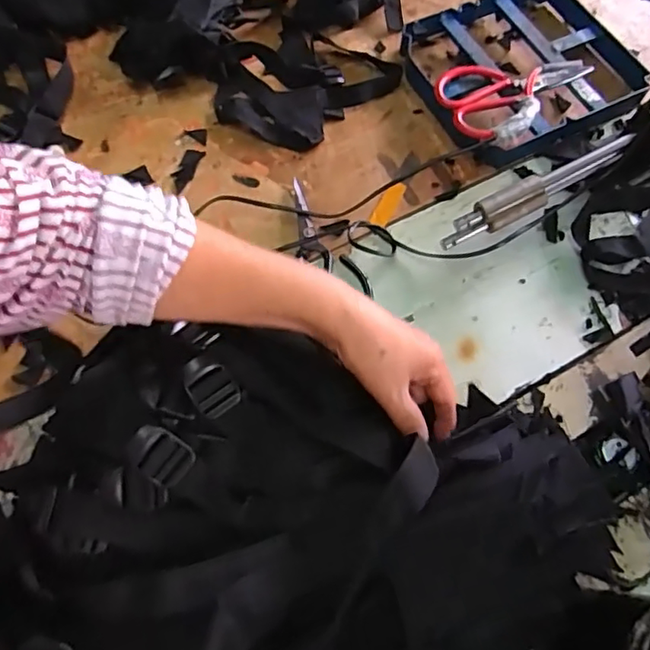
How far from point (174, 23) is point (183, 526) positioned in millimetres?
550

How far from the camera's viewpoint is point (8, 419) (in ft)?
1.754

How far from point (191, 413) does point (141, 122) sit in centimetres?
42.8

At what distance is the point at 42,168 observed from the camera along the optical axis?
31.8 cm

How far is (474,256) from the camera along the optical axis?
605 mm

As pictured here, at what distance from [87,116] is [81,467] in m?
0.452

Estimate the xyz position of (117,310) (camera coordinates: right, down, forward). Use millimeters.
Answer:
(-123, -10, 351)

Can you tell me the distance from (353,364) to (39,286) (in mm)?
199

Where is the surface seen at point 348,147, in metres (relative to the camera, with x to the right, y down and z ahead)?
(0.028, -0.210, 0.667)

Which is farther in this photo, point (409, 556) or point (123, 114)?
point (123, 114)

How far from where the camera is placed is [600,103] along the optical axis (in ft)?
2.164

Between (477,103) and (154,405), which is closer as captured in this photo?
(154,405)

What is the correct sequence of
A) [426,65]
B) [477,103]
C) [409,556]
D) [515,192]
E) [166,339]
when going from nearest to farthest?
[409,556] → [166,339] → [515,192] → [477,103] → [426,65]

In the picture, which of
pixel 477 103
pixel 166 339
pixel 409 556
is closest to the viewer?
pixel 409 556

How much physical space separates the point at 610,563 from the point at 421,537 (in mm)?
193

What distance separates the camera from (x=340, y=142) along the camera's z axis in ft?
2.196

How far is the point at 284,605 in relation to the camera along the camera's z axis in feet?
1.273

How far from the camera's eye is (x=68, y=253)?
32.1 cm

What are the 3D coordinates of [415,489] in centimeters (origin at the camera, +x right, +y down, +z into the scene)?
(6.0, 10.6, 38.5)

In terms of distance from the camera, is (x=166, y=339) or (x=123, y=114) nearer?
(x=166, y=339)

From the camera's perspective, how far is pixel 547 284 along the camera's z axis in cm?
60.6

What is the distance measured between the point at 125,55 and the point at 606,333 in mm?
633

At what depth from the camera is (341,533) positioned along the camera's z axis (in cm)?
38.7
